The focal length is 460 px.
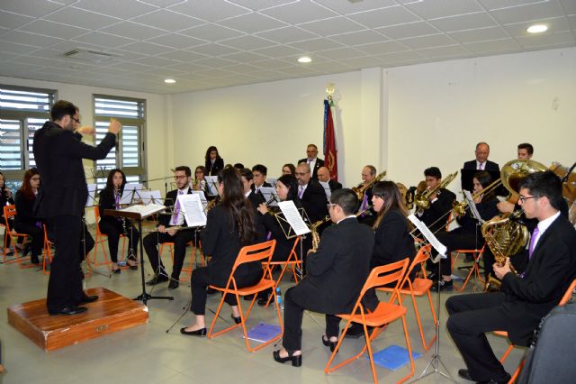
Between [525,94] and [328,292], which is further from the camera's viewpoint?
[525,94]

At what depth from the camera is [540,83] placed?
645 centimetres

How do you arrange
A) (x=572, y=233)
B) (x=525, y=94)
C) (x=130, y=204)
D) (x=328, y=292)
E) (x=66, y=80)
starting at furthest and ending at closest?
(x=66, y=80)
(x=525, y=94)
(x=130, y=204)
(x=328, y=292)
(x=572, y=233)

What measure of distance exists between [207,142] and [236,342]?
24.3 ft

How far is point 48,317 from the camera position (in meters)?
3.62

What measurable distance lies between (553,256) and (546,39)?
15.0ft

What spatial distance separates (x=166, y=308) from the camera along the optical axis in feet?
14.2

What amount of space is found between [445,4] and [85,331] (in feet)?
14.2

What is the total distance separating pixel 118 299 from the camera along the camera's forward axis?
160 inches

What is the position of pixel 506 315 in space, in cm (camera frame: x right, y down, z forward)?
(121, 68, 254)

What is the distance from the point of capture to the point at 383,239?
11.5 feet

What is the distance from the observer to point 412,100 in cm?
754

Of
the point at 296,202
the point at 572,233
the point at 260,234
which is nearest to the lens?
the point at 572,233

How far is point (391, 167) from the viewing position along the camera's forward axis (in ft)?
25.7

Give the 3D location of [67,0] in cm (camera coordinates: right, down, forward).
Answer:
(-206, -179, 427)

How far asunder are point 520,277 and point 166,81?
7833mm

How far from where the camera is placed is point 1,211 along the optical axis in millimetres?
6641

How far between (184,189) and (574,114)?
531 cm

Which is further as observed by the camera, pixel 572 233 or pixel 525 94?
pixel 525 94

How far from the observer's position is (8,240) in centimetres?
709

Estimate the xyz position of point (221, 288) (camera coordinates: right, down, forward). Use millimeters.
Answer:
(-502, 727, 3463)

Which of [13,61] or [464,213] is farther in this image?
[13,61]

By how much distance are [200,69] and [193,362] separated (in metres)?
5.67
